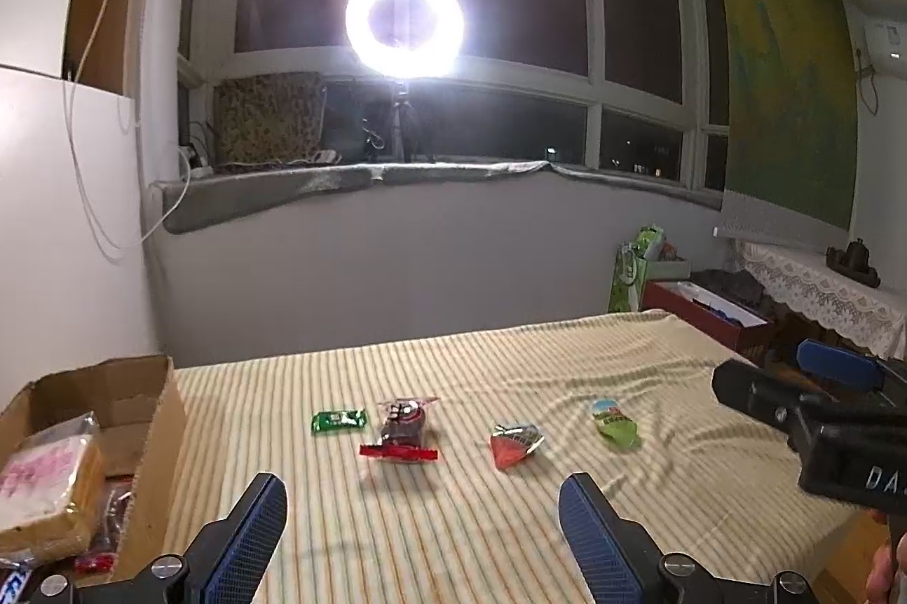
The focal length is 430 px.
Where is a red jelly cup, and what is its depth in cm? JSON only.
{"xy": [514, 445], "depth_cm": 31.0}
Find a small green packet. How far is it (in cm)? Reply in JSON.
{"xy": [338, 420], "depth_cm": 34.9}
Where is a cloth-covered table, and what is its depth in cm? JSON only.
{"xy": [432, 599], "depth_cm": 20.6}
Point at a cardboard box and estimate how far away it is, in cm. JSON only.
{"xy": [151, 459], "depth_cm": 22.4}
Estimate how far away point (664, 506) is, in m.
0.26
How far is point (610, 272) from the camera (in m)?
1.05
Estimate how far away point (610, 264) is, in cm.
103.7
